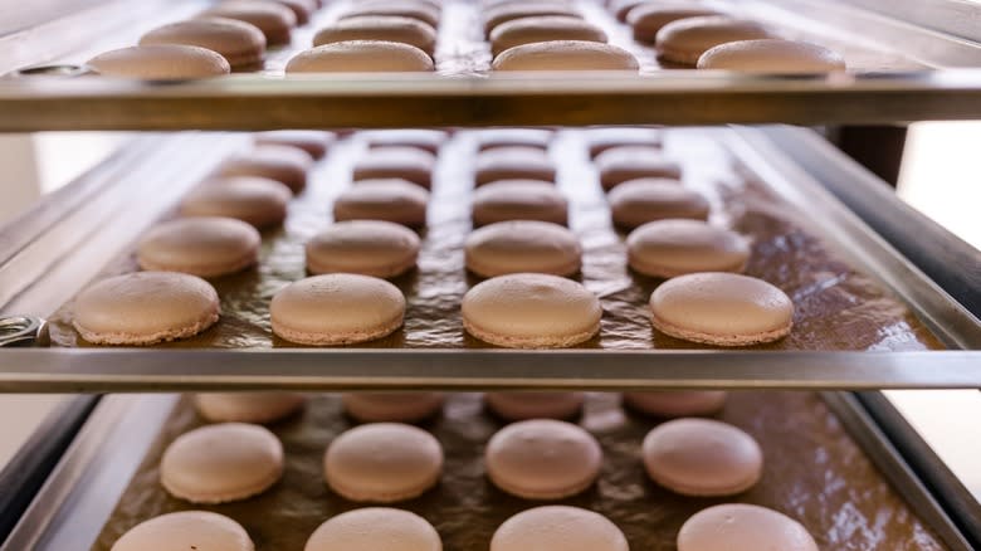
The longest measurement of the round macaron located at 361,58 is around 44 millimetres.
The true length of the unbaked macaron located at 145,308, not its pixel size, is 47 millimetres.
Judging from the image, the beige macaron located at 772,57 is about 44 millimetres long.
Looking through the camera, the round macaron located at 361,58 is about 415 millimetres away.
